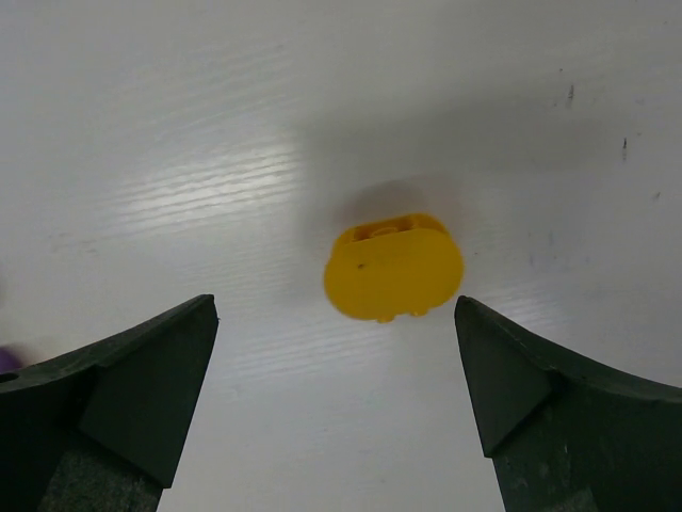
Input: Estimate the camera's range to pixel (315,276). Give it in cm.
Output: Pixel (315,276) sits about 22.3 cm away.
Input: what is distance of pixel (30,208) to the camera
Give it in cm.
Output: It's roughly 22.2 cm from the lens.
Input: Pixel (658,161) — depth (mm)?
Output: I'd say 195 mm.
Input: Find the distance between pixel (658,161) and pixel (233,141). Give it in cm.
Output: I get 20.3 cm.
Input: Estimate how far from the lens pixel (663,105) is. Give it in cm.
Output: It's roughly 18.8 cm from the lens.
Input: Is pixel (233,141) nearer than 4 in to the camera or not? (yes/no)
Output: No
